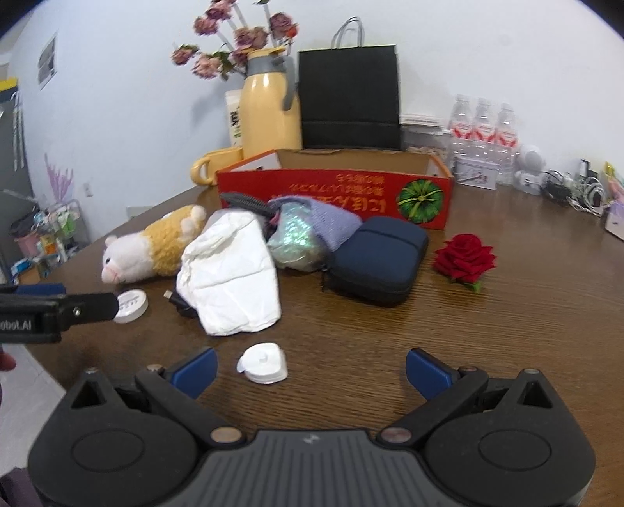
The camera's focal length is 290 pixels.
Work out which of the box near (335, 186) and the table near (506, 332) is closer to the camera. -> The table.
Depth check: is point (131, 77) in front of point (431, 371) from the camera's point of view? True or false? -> False.
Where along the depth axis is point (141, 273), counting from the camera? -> 25.6 cm.
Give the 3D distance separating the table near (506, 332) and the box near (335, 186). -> 26.0 cm.
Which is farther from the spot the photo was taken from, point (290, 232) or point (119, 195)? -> Point (119, 195).
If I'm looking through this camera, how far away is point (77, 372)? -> 16.6 cm.
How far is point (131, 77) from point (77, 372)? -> 126.7 cm.
